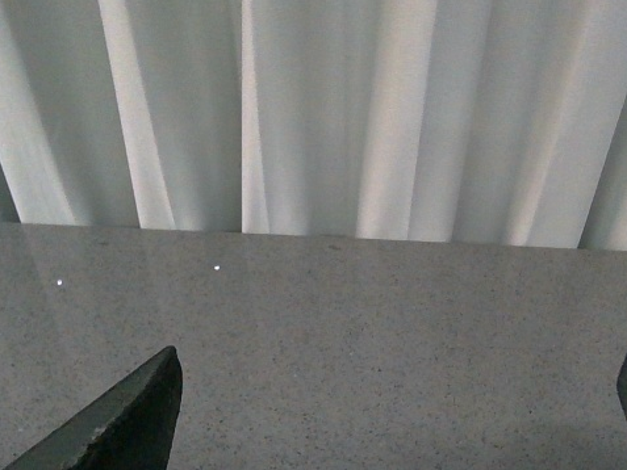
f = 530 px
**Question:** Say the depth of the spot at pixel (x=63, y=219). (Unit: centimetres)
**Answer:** Its depth is about 70.6 centimetres.

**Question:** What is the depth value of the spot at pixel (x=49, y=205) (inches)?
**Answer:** Roughly 27.4 inches from the viewpoint.

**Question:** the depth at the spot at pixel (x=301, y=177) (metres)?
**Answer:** Approximately 0.647 metres.

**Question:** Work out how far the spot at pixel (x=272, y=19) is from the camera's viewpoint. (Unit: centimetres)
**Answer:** The spot at pixel (x=272, y=19) sits about 54.0 centimetres away.

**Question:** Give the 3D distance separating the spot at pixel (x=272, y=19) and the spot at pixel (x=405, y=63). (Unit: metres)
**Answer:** Best guess: 0.143 metres.

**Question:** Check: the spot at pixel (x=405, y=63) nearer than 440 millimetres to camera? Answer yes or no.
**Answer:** No

